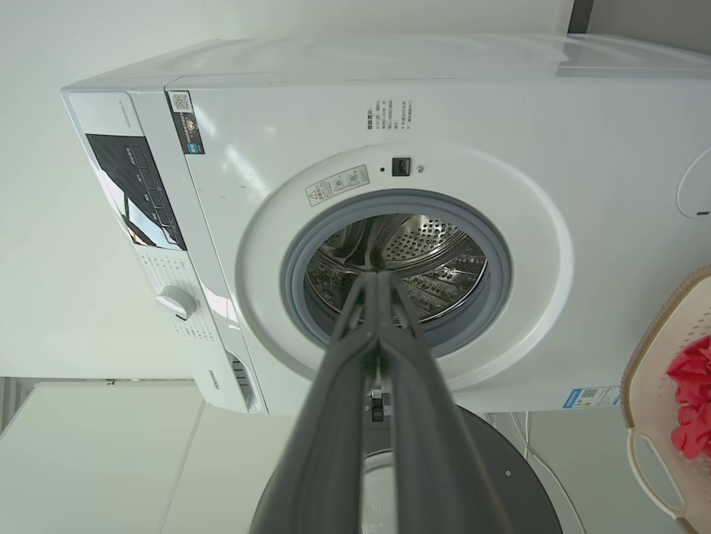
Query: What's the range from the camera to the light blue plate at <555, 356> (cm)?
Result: no light blue plate in this image
Query: As seen in the photo, which lies farther from the camera: point <124, 37> or point <164, 227>?
Result: point <124, 37>
Query: If I'm looking through this camera, how far away is the machine at <494, 127> (cm)?
Result: 38.1 centimeters
